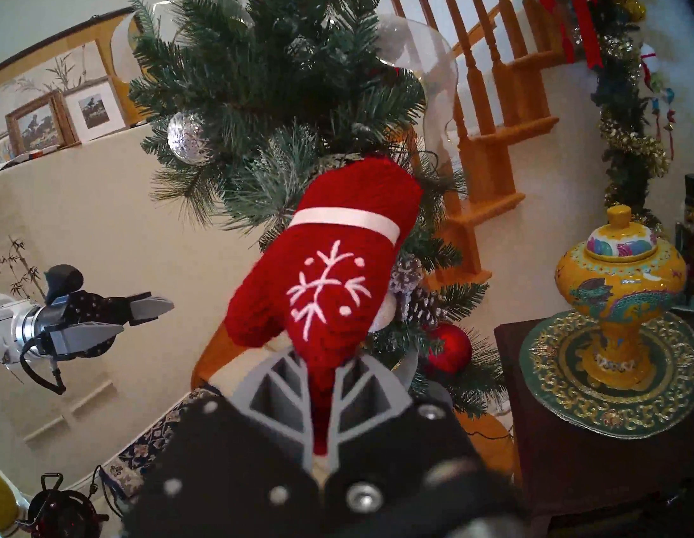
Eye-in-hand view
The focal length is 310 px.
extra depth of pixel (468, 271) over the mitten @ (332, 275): 880 millimeters
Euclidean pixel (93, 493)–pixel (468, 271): 1800 millimeters
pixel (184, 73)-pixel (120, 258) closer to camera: pixel (184, 73)
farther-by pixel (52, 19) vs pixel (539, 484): 793 millimeters
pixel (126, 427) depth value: 1297 millimeters
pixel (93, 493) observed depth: 1041 millimeters
